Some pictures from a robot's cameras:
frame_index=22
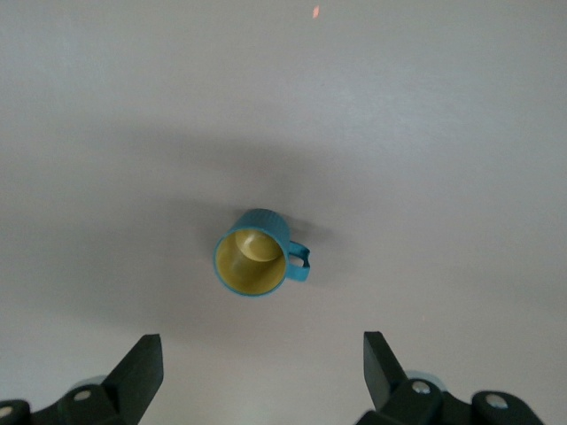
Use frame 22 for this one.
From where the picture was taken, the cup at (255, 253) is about 46 cm away.
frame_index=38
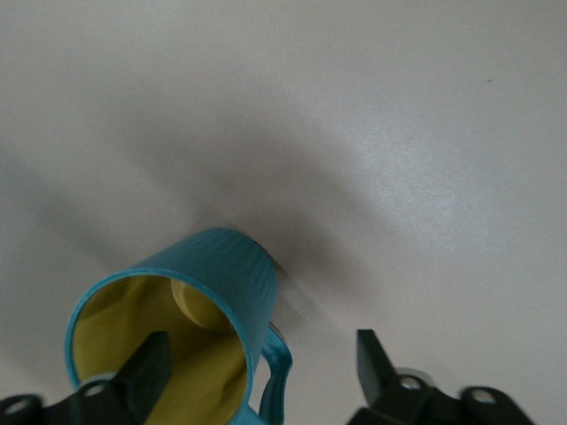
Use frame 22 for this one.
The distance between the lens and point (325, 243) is 45 cm.
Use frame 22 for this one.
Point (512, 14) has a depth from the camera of 37 cm.
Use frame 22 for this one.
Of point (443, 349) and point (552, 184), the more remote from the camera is point (443, 349).
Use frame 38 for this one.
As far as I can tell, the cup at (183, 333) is 22 cm from the camera.
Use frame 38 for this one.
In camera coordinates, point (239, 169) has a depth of 22 cm.
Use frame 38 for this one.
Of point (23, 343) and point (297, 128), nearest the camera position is point (297, 128).
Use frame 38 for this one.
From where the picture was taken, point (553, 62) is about 19 cm away.
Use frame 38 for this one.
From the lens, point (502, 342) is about 22 cm away.
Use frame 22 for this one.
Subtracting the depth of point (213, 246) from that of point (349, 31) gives -8 cm.
